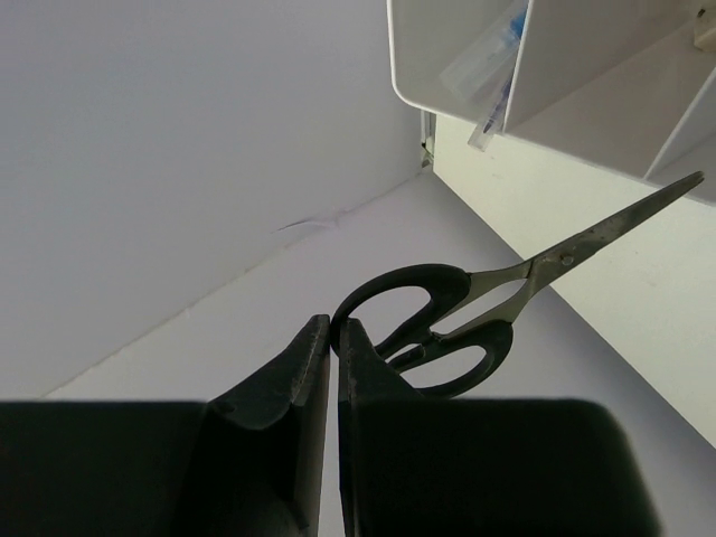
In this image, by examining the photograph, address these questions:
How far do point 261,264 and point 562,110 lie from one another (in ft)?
1.26

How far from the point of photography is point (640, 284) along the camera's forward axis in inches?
12.51

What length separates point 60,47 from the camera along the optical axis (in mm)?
251

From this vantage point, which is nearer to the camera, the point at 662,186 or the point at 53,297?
the point at 662,186

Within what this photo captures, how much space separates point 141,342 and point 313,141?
28.4 centimetres

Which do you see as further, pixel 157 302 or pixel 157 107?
pixel 157 302

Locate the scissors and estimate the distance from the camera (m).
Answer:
[534, 266], 0.135 m

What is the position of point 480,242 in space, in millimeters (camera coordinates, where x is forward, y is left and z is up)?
(491, -143, 38)

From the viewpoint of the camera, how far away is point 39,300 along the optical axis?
36.5 centimetres

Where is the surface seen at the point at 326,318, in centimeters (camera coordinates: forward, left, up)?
(14.0, 0.9, -1.3)

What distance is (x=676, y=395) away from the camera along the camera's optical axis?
1.138ft

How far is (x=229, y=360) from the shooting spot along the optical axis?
454 millimetres

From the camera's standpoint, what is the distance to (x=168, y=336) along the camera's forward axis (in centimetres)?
47.4

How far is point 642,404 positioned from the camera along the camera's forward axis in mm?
390

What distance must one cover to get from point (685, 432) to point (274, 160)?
0.44 metres

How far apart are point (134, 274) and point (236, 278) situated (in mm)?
117

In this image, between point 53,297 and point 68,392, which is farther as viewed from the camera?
point 68,392

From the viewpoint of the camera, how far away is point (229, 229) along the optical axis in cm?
43.9
